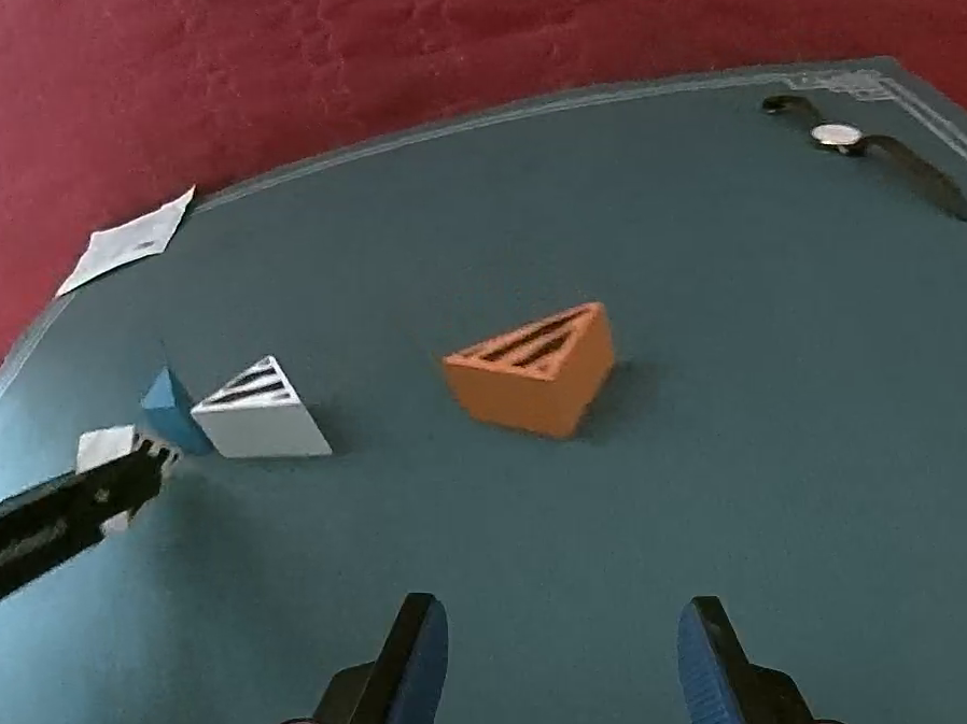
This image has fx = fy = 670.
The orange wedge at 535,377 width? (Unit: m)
0.039 meters.

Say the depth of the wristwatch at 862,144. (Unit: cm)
32.5 centimeters.

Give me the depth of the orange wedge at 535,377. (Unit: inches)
8.2 inches.

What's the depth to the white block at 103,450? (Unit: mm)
210 millimeters.

